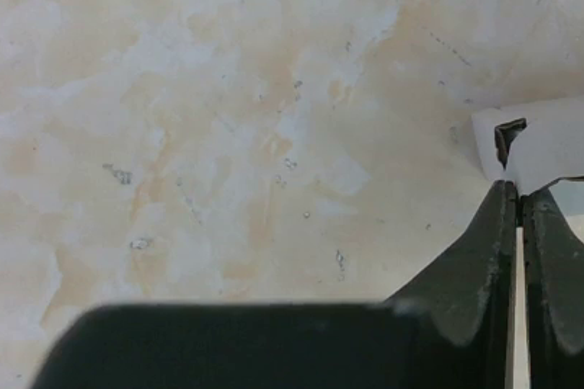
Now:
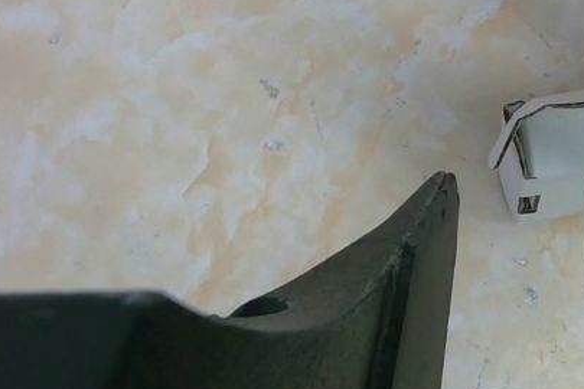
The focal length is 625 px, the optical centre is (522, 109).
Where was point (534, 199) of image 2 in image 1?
moved
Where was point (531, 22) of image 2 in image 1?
[440, 35]
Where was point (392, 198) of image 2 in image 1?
[304, 281]
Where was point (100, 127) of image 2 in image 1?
out of view
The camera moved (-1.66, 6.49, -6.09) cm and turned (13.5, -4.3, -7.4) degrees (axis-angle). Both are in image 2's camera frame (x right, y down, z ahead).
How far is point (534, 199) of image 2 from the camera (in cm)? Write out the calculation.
In image 1: it moved, so can't triangulate
Depth ≈ 21.5 cm
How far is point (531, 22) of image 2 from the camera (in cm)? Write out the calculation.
In image 1: (440, 35)
Lens distortion: small
With the camera's turn undone = (440, 35) rotated by (-13.5, 4.3, 7.4) degrees = (488, 176)
Parallax in y = 176 - 22 = 154 px
Pixels from centre = 176 - 109 = 67 px
Depth = (focal length · move down - pixels from centre · move ahead) / parallax = (625 · 6.49 - 67 · (-6.09)) / 154 = (4056.25 - (-408.03)) / 154 = 4464.28 / 154 = 29.0 cm
